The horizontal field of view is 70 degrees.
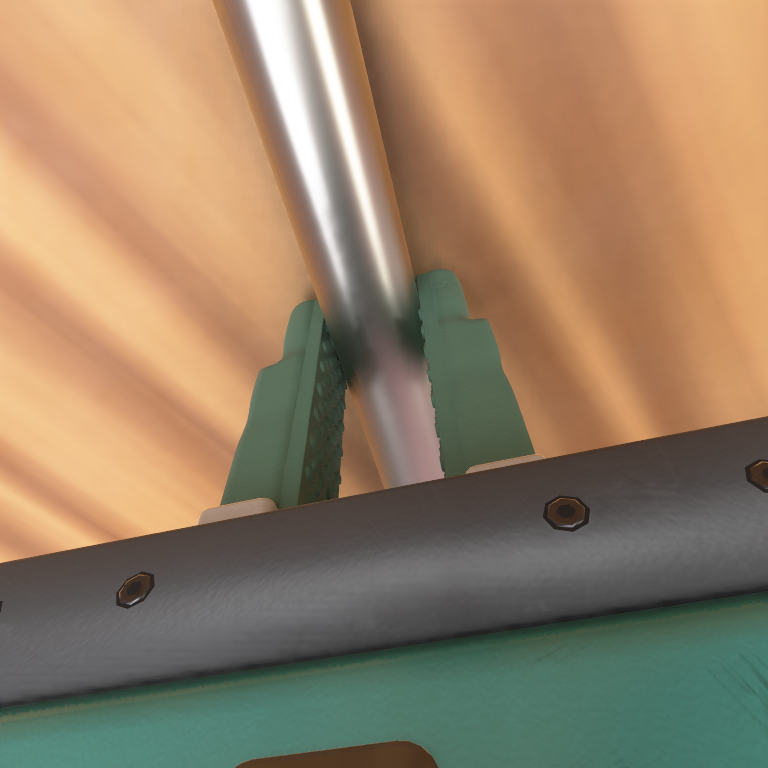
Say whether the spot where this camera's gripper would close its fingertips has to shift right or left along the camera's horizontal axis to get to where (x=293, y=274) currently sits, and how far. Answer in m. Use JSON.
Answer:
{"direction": "left", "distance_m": 0.023}

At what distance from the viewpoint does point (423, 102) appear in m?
0.124

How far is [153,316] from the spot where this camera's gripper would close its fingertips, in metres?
0.063

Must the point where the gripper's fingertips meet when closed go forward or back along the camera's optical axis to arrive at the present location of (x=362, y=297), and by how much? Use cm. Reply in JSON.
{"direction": "back", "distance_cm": 3.0}

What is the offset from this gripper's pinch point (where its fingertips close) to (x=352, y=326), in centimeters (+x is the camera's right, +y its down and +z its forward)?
(-0.6, 0.5, -2.5)

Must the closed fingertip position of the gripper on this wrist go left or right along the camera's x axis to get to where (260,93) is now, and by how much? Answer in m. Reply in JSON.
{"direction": "left", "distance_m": 0.021}

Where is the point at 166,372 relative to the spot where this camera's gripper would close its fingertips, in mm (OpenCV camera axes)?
(-64, 15, 14)

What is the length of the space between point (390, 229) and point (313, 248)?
0.017 meters

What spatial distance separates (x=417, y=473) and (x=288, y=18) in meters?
0.109

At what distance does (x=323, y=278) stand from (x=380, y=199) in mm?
21

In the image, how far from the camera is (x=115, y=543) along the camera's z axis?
72 millimetres

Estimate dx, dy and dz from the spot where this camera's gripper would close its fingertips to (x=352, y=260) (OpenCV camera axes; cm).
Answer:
(-0.6, -0.8, -3.5)

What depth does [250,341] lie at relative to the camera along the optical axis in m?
0.159

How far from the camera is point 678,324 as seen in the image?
15.9cm

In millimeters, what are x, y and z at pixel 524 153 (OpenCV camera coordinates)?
(33, -55, 130)

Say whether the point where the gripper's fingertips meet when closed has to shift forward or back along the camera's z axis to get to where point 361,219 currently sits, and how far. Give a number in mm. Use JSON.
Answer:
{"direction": "back", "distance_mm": 39}

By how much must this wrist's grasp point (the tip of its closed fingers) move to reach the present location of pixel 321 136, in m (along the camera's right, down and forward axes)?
(-0.010, -0.027, -0.049)

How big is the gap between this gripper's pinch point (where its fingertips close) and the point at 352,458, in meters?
0.058

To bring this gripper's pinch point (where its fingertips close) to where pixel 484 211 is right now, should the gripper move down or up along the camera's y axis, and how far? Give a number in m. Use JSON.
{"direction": "up", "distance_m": 0.025}

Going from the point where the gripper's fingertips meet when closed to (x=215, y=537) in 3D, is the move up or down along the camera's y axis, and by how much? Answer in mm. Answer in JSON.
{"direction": "down", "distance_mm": 38}
